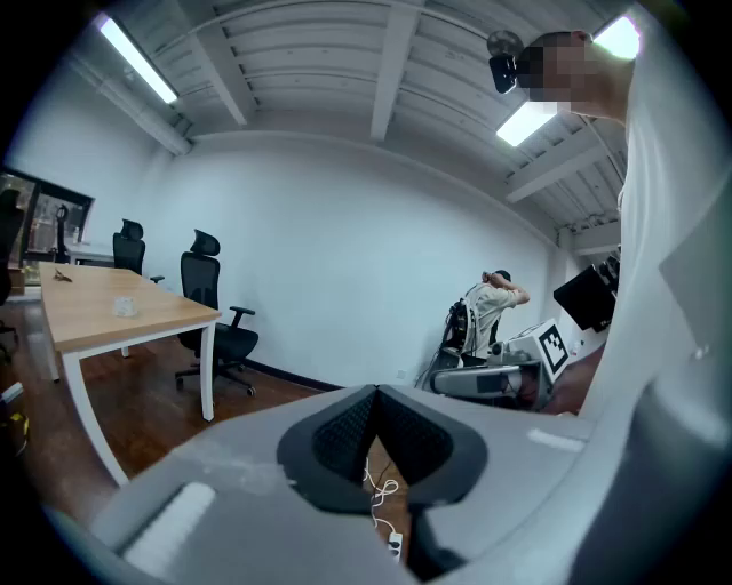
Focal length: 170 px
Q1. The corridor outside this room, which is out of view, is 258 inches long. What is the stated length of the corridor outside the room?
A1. 258 inches.

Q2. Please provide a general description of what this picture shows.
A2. The picture shows a wide-angle view from behind a dark gripper of a white-walled room with a wooden-topped table, black office chairs and two people on the right.

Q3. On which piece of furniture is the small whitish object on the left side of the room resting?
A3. On the wooden-topped table.

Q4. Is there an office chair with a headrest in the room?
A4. Yes, there is a black office chair with a headrest in the room.

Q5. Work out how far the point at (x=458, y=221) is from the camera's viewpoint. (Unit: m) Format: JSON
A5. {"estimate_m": 1.78}

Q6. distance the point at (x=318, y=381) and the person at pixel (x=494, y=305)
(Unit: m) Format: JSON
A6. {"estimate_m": 1.77}

